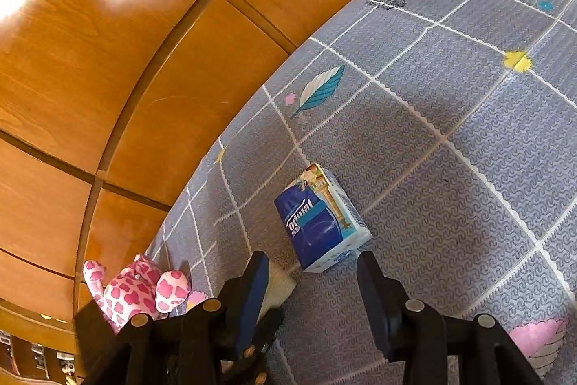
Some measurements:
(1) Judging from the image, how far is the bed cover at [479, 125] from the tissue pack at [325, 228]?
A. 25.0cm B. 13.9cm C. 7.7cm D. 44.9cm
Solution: B
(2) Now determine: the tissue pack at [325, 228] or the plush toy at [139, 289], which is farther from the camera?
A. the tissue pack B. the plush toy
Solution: B
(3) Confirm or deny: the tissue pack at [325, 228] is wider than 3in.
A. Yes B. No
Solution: B
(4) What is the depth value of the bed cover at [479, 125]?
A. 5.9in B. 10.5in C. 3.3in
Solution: A
